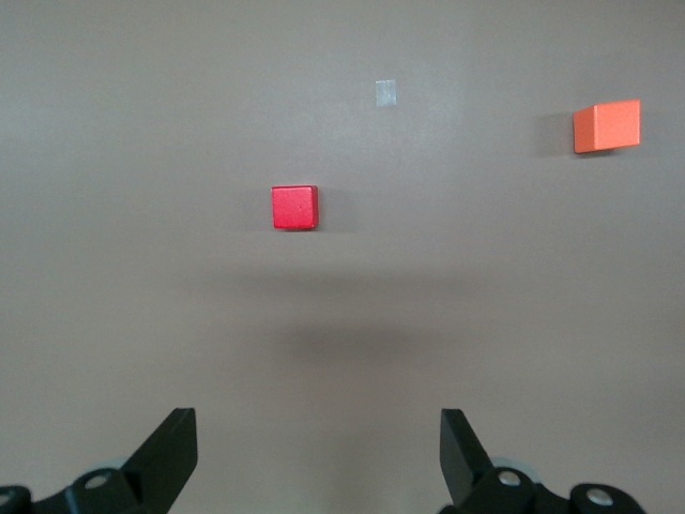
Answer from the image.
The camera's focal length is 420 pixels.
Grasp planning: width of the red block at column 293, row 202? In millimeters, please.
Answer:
53 mm
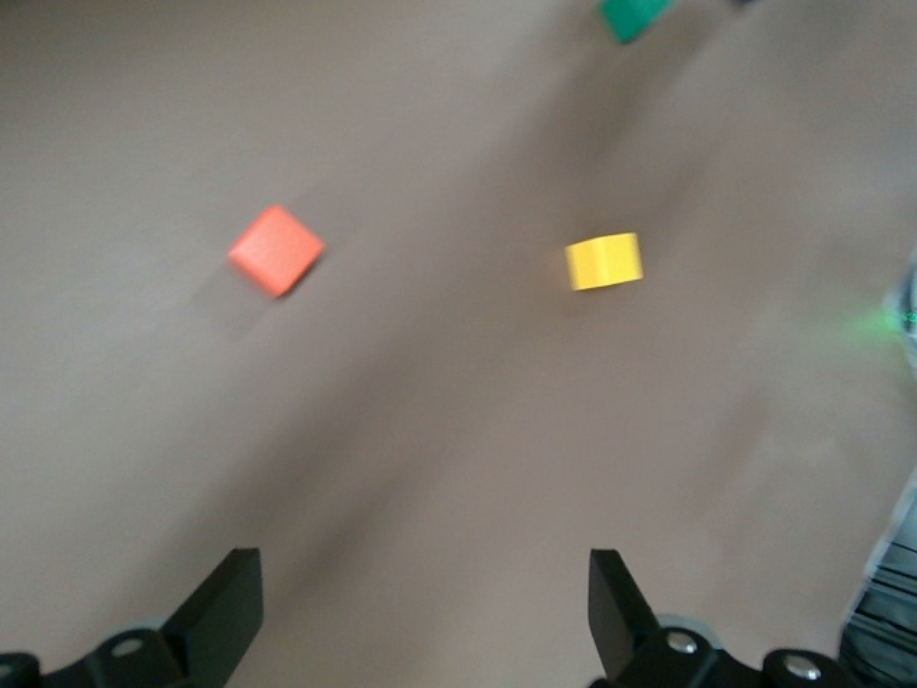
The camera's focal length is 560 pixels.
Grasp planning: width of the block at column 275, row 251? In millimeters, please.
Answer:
52 mm
